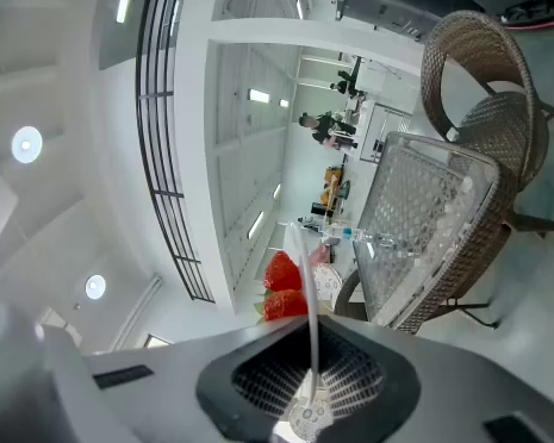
[INFO] point (228, 72) depth value: 228 cm
[INFO] point (442, 193) distance from viewpoint: 29 cm
[INFO] point (350, 189) range from camera: 458 cm
[INFO] point (352, 182) distance from lens: 454 cm
[INFO] point (165, 306) depth (from camera): 379 cm
[INFO] nearer item, point (265, 83) vs point (298, 73): point (265, 83)
